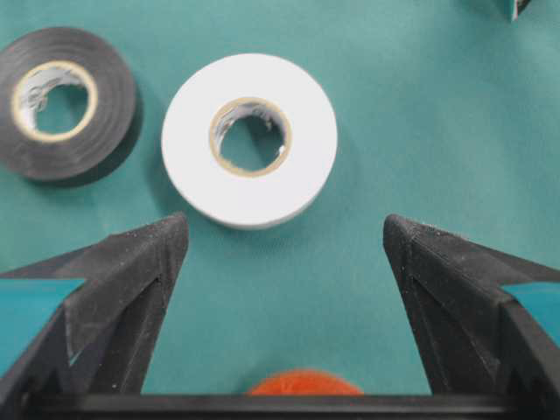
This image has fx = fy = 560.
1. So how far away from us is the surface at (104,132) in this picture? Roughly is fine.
10 inches
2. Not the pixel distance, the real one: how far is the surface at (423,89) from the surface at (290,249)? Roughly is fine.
4 inches
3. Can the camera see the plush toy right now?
no
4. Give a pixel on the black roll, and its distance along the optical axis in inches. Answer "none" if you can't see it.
(66,100), 10 inches
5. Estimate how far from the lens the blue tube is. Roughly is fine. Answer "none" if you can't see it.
none
